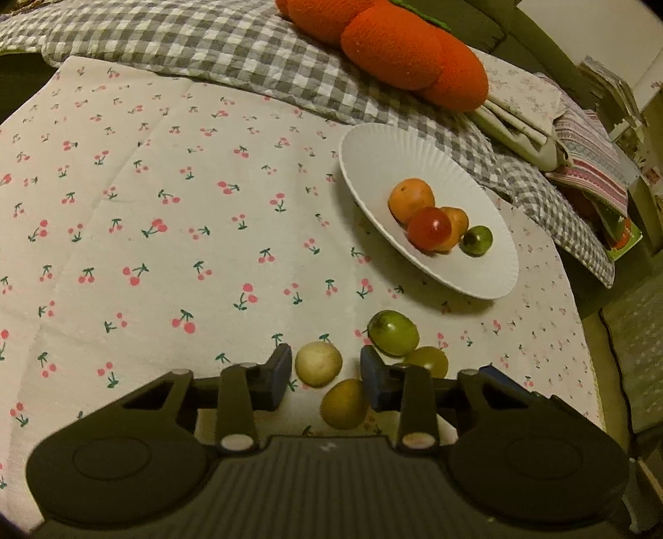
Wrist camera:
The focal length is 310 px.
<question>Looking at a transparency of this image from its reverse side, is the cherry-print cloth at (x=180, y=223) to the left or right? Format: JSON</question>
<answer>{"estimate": "right"}</answer>
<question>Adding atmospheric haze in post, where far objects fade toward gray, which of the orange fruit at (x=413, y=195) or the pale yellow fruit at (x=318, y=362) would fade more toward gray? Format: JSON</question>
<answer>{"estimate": "the orange fruit"}</answer>
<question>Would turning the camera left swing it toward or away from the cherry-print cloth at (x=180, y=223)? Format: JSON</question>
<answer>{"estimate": "toward"}</answer>
